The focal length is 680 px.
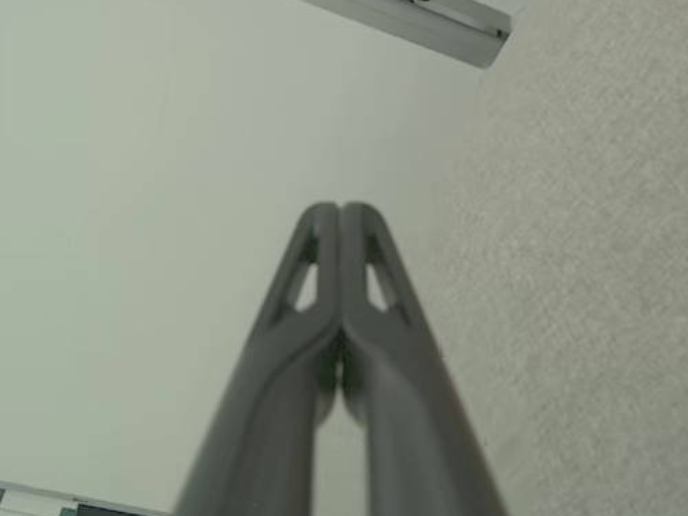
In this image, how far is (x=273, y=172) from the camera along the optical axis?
768 millimetres

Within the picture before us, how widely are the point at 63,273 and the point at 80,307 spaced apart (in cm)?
6.2

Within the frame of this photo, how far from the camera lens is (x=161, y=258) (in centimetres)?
84.9

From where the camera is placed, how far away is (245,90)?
2.297 ft

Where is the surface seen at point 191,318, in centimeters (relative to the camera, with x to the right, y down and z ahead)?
(-20.7, 8.0, 92.4)

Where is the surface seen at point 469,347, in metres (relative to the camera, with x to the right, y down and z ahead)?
(0.057, 0.040, 0.310)

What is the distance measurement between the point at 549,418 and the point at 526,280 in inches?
2.39

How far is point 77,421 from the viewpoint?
106.9cm

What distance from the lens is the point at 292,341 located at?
7.8 centimetres

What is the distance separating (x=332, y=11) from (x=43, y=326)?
59.3 cm

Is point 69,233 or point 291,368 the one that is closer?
point 291,368

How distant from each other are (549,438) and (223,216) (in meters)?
0.620

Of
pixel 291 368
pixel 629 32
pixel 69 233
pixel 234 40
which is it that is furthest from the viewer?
pixel 69 233

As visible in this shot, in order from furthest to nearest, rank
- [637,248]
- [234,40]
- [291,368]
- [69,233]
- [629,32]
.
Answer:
[69,233]
[234,40]
[629,32]
[637,248]
[291,368]

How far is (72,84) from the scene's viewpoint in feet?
2.268

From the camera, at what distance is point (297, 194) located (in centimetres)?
78.6

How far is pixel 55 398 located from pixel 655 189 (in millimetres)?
995

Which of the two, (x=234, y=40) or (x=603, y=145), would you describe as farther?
(x=234, y=40)

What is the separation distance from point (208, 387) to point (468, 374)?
2.538 feet

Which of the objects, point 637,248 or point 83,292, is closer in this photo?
point 637,248

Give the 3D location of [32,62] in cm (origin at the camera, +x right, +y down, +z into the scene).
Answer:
(-32.3, -20.2, 67.4)

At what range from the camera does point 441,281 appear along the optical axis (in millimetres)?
360

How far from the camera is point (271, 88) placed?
69.9cm
